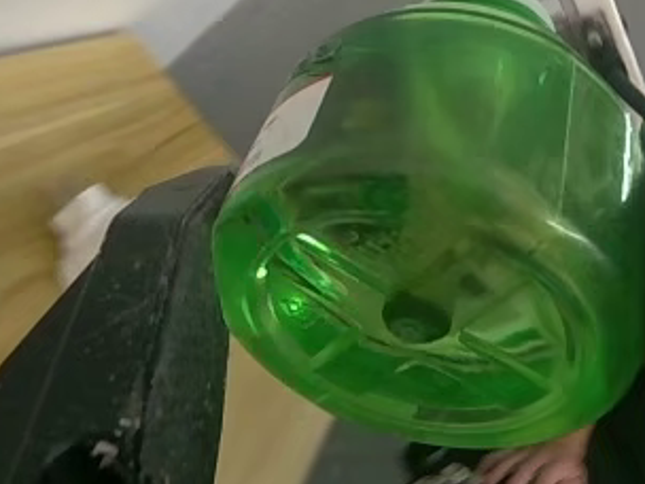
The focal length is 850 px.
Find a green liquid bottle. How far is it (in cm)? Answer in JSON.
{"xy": [427, 238], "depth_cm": 8.0}
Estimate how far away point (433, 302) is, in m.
0.09
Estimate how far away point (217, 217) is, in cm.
8.6
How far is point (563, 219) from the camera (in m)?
0.08
